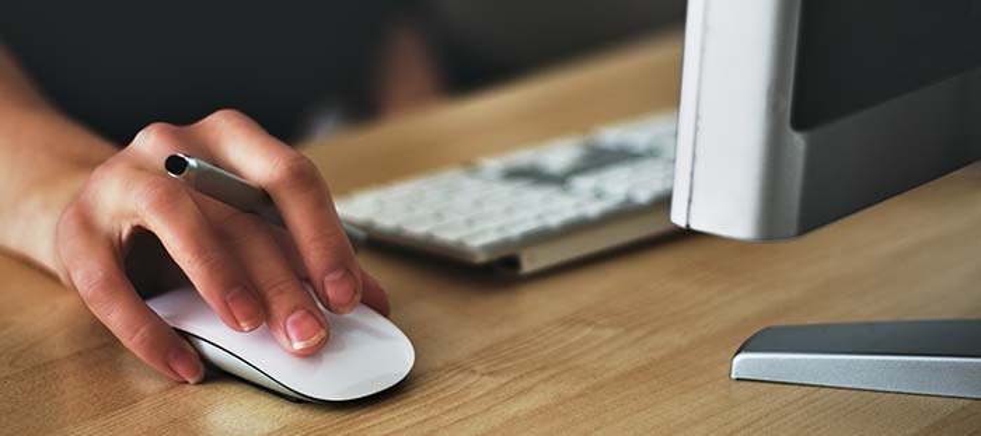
- line length the pen at (234, 191) to the white computer mouse at (290, 375): 8 centimeters
